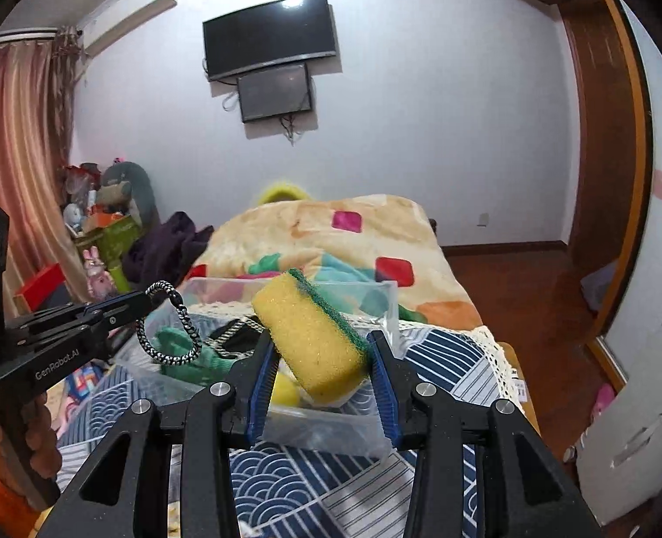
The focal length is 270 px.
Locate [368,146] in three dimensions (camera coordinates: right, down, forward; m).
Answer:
(0.214, -0.681, 1.387)

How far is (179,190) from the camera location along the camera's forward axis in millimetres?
1506

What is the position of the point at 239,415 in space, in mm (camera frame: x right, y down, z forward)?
(-25, 41, 65)

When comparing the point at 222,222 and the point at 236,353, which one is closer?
the point at 236,353

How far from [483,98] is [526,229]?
3.180 ft

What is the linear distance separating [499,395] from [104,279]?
1.280m

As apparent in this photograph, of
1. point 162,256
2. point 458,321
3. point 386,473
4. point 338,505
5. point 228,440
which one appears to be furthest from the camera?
point 162,256

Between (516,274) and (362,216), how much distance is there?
1.295 metres

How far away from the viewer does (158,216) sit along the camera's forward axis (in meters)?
1.590

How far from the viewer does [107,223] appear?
1.182m

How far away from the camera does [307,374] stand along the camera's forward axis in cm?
9.4

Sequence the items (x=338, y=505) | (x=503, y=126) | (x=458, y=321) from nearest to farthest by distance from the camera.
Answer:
(x=338, y=505), (x=458, y=321), (x=503, y=126)

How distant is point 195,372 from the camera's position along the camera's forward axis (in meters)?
0.187

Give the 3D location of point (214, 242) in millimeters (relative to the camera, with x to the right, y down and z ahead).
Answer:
(-359, -82, 781)

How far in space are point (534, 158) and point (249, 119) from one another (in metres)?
1.813

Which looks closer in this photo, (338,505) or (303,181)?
(338,505)

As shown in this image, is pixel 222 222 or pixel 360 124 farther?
pixel 222 222

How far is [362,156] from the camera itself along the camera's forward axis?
141.9 cm

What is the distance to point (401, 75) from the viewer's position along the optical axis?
117.3cm

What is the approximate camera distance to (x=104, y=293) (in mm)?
833

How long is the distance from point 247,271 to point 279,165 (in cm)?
101.1

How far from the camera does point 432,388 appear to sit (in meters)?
0.074

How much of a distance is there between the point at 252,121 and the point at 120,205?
1.038 meters
